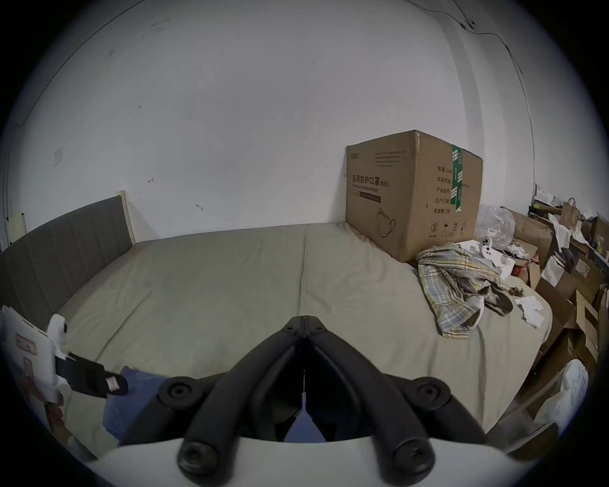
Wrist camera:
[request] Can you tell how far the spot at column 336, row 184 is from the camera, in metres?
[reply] About 1.089 m from the camera.
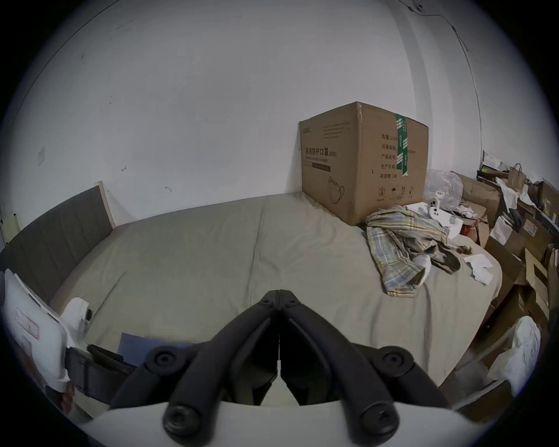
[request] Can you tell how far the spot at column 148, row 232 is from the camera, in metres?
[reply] About 0.712 m from the camera.
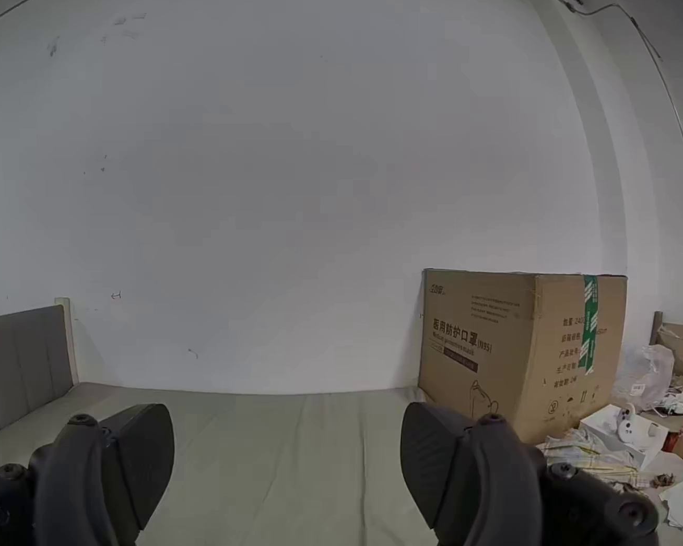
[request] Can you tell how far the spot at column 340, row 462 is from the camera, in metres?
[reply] About 0.659 m from the camera.
